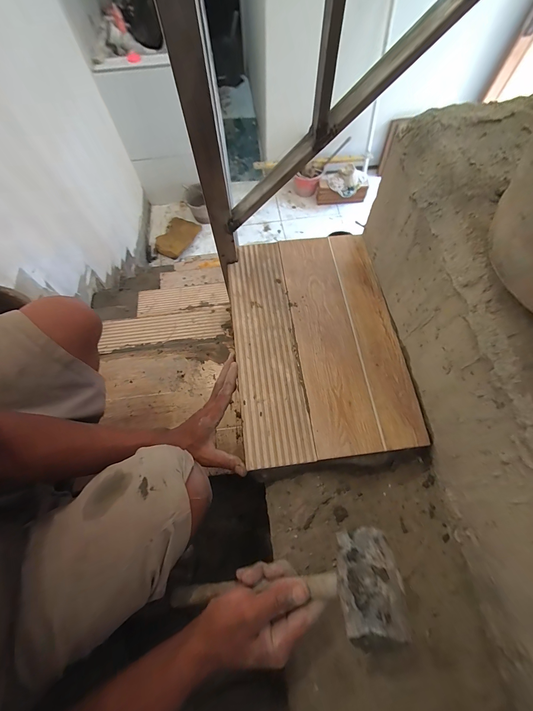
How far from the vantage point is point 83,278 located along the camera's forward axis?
163.0 cm

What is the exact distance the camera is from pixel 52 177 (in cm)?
134.4

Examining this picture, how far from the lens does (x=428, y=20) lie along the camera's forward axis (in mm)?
277

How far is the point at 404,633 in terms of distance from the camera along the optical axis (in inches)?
9.37

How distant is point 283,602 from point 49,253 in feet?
5.761

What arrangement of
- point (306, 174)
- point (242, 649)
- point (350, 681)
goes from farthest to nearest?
point (306, 174)
point (350, 681)
point (242, 649)

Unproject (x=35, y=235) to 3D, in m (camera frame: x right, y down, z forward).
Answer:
(-1.112, -0.578, 1.352)

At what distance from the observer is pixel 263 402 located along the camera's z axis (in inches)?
16.67

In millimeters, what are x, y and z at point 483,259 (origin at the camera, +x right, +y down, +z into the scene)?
(220, -97, 285)

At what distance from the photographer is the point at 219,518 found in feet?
2.022

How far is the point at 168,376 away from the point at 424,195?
61.7cm

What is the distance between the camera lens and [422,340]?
0.395 metres

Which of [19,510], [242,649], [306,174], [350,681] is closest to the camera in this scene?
[242,649]

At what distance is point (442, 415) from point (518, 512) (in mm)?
124

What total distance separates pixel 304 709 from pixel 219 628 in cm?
17.2

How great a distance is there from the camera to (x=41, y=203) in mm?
1277

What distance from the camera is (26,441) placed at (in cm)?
35.7

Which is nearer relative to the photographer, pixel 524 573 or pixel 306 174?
pixel 524 573

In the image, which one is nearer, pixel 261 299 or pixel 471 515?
pixel 471 515

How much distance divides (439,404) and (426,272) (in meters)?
0.176

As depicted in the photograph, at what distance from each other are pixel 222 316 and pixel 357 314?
39.5 centimetres

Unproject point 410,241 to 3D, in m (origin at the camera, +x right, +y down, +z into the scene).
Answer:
(0.201, -0.158, 0.390)
